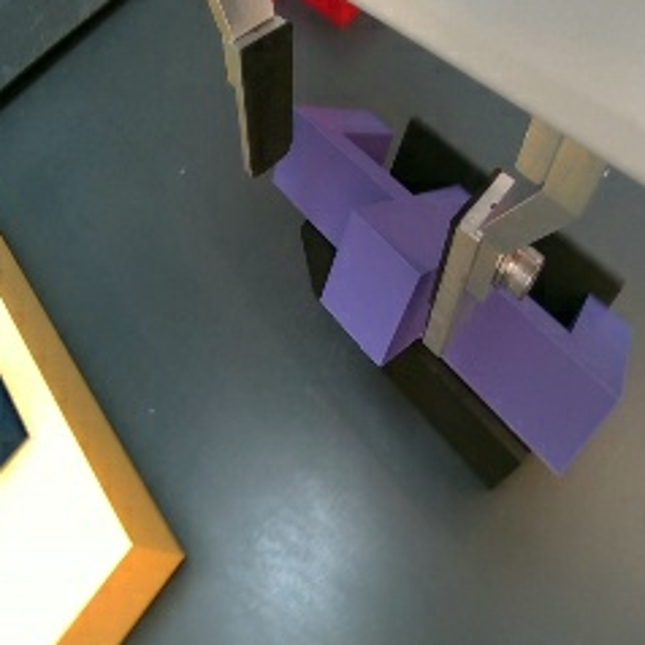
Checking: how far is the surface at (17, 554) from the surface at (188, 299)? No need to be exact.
13 cm

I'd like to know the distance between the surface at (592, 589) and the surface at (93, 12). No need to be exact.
Best guess: 44 cm.

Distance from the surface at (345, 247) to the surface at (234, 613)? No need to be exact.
I'd say 14 cm.

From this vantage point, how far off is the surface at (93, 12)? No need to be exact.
34 cm from the camera.

